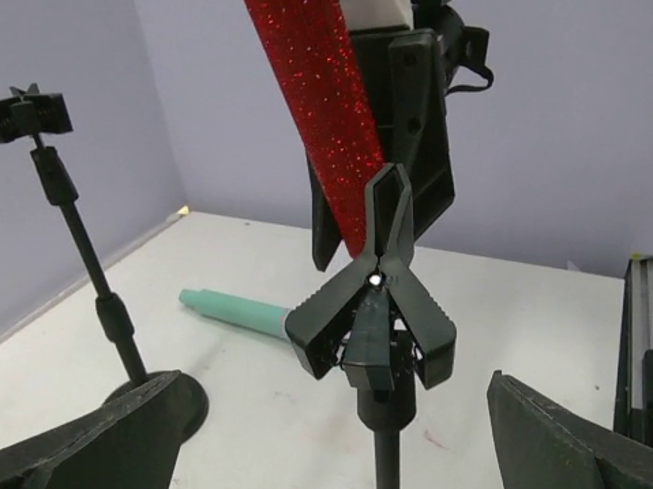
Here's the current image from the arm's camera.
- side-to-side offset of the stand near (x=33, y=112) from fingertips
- 21.1cm to the left.
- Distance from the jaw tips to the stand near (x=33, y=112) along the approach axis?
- Looks like 25.2cm.
